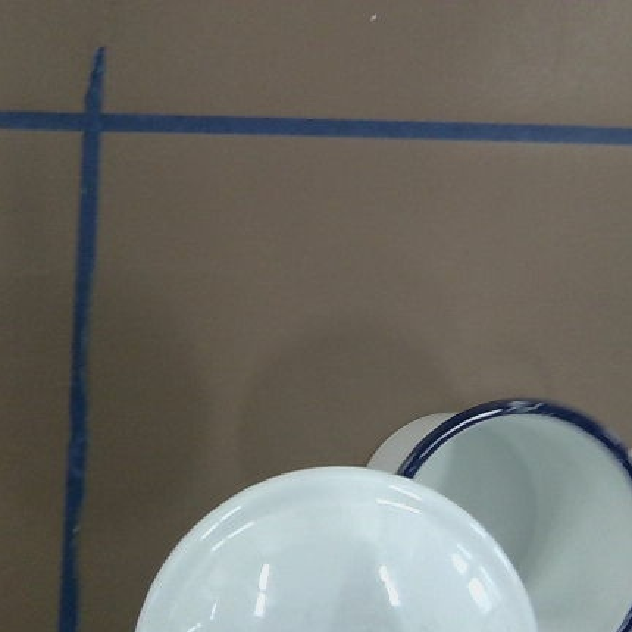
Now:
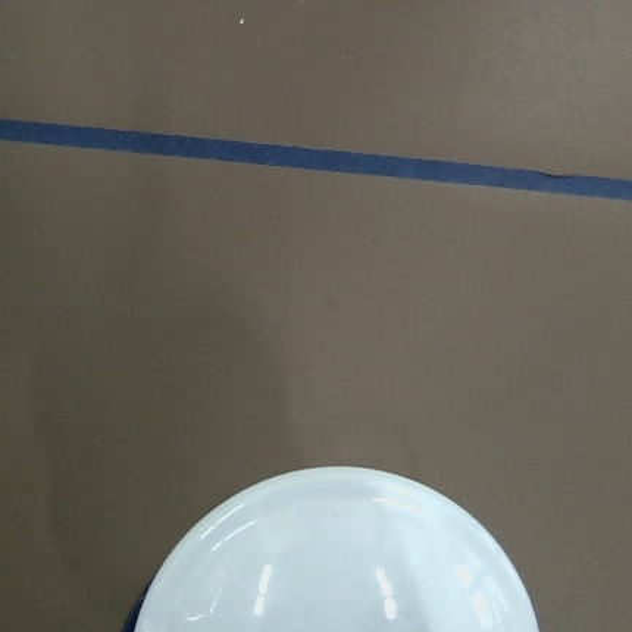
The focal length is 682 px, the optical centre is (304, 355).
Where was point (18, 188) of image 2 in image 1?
[193, 174]
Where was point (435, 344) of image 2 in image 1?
[563, 281]
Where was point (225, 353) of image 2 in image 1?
[384, 303]
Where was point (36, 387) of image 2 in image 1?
[222, 345]
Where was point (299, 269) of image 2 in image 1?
[440, 226]
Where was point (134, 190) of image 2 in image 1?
[293, 168]
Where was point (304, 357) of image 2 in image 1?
[453, 301]
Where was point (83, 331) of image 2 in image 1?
[259, 293]
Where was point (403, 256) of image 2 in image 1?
[527, 208]
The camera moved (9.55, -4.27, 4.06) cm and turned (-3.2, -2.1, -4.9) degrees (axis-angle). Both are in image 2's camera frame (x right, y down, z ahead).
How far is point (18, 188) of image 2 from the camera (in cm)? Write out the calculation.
Same point in image 1: (193, 174)
Lens distortion: small
With the camera's turn undone = (193, 174) rotated by (3.2, 2.1, 4.9) degrees = (234, 126)
Parallax in x = 234 − 18 = 216 px
Pixels from centre = 234 − 304 = -70 px
Depth = (focal length × move right − pixels from centre × move ahead) ÷ parallax = (682 × 9.55 − (-70) × 4.06) ÷ 216 = (6513.1 − (-284.2)) ÷ 216 = 6797.3 ÷ 216 = 31.5 cm
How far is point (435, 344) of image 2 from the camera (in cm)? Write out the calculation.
Same point in image 1: (563, 281)
Lens distortion: small
With the camera's turn undone = (563, 281) rotated by (3.2, 2.1, 4.9) degrees = (601, 265)
Parallax in x = 601 − 435 = 166 px
Pixels from centre = 601 − 304 = 297 px
Depth = (focal length × move right − pixels from centre × move ahead) ÷ parallax = (682 × 9.55 − 297 × 4.06) ÷ 166 = (6513.1 − 1205.82) ÷ 166 = 5307.28 ÷ 166 = 32.0 cm
